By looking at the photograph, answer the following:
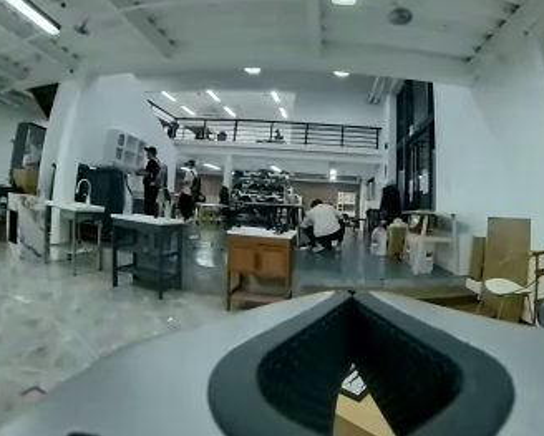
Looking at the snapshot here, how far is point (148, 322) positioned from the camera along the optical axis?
2.131 meters

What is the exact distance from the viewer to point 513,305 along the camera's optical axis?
4.987 ft

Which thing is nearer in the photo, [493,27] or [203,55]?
[493,27]

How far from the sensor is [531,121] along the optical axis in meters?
1.243

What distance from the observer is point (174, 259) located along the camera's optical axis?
3.026 meters

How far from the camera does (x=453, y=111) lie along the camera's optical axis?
2.647 meters

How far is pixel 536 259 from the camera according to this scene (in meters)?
1.081

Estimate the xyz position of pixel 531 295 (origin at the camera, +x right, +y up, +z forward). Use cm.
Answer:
(203.9, -78.9, 136.6)

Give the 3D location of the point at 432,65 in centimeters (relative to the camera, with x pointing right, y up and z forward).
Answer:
(176.9, 175.4, 212.5)

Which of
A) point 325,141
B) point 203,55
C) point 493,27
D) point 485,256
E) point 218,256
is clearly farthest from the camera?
point 325,141

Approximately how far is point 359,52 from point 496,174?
2.064 meters

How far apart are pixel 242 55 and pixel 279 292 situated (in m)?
2.641

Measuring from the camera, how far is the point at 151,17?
2.231m

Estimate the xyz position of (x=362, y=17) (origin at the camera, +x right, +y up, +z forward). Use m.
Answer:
(0.749, 1.902, 1.794)

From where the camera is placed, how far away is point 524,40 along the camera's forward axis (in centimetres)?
108.8

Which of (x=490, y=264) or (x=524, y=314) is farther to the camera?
(x=490, y=264)

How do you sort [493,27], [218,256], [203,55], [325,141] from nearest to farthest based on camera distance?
1. [493,27]
2. [203,55]
3. [218,256]
4. [325,141]

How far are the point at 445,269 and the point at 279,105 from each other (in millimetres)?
4387

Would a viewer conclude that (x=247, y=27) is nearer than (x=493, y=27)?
No

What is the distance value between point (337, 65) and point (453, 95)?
1.824 metres

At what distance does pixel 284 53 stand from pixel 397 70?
1320 millimetres

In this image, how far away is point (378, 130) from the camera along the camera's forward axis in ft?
15.369

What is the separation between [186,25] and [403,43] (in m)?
2.456
